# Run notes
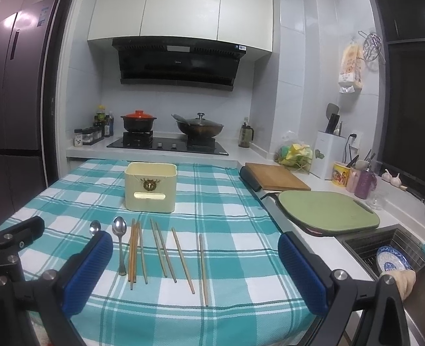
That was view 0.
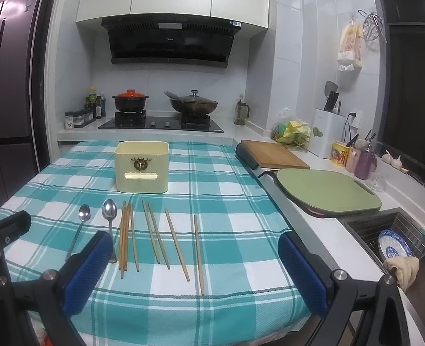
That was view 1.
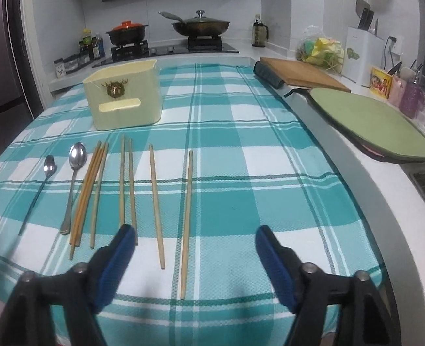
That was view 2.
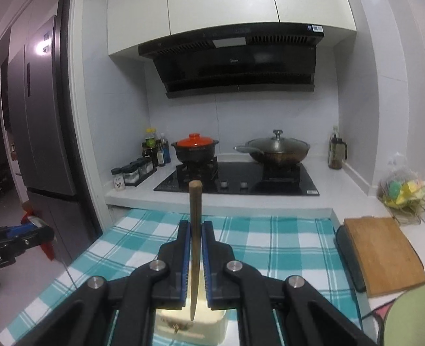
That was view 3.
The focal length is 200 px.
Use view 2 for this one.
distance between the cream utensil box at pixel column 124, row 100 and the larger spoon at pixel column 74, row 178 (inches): 7.5
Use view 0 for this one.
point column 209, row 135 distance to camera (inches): 50.8
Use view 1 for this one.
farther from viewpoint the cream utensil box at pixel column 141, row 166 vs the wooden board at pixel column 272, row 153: wooden board
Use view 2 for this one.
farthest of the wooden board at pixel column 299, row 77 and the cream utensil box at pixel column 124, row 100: wooden board
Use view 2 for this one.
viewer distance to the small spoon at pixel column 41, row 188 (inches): 10.4
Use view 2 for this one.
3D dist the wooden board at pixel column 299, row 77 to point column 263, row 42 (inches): 33.1
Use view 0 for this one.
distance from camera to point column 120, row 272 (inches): 13.5
